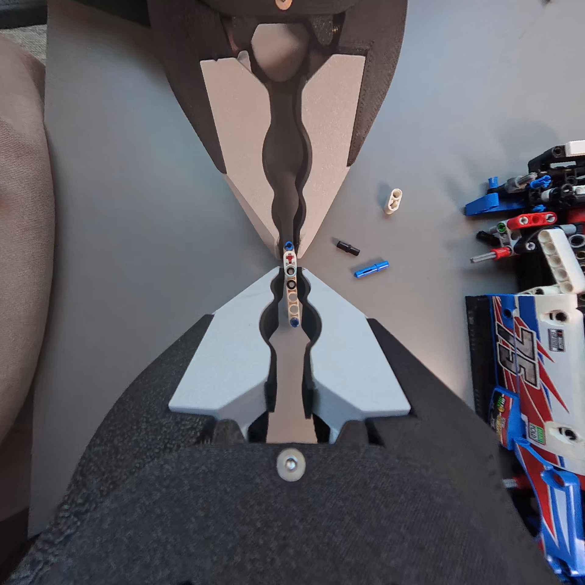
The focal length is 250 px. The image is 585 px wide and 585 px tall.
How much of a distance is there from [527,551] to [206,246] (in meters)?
0.184

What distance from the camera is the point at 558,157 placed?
15.0cm

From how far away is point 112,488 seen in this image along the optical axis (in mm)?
49

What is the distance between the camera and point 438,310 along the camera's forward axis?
0.177m

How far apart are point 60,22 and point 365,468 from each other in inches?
12.12

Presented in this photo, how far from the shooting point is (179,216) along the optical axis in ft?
0.572

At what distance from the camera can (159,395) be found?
0.067m

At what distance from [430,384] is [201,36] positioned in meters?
0.139

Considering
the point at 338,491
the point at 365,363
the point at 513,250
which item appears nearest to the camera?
the point at 338,491

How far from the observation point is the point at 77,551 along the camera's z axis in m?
0.039

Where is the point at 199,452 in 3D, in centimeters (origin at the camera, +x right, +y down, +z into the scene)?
(-1.9, 3.3, 5.1)

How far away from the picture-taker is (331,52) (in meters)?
0.098

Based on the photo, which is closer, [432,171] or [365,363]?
[365,363]

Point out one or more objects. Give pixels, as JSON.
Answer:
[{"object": "beam", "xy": [292, 297]}]

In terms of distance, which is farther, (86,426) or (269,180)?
(86,426)

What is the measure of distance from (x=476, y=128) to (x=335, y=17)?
0.465 feet

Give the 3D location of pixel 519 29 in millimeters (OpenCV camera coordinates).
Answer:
(159, -185, 172)

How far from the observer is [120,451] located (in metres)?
0.055
